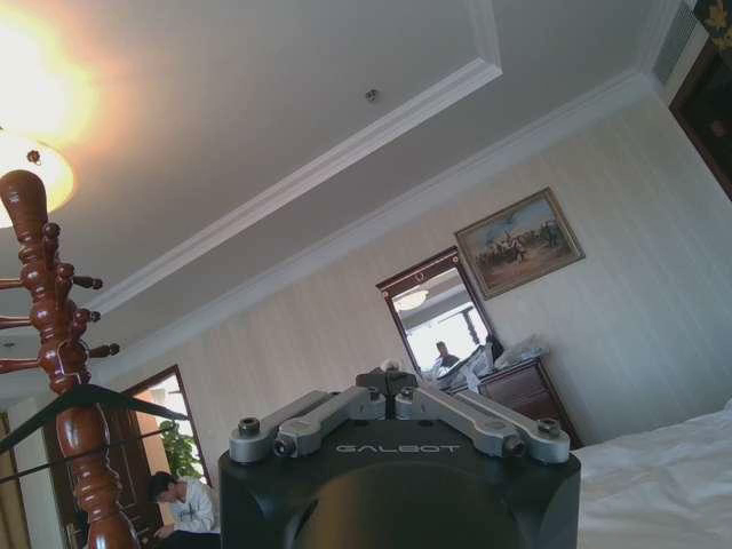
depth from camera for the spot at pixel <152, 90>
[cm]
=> 200.1
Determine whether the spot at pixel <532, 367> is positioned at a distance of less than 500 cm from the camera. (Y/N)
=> Y.
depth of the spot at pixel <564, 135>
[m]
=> 3.472
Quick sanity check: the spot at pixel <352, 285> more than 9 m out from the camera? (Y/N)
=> N.
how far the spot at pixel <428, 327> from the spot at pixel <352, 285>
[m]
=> 0.789
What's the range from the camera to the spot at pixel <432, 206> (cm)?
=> 381.5
